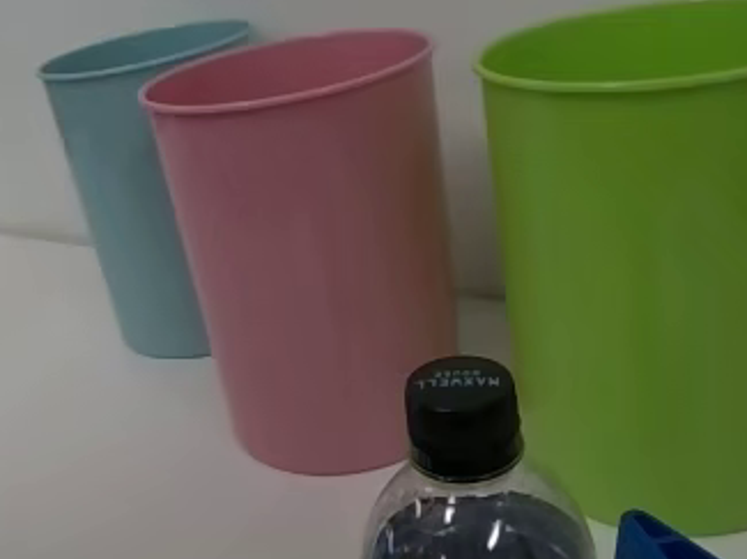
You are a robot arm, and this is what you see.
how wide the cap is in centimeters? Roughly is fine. 3 centimeters
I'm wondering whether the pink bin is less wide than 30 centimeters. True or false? true
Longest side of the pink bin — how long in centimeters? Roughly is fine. 27 centimeters
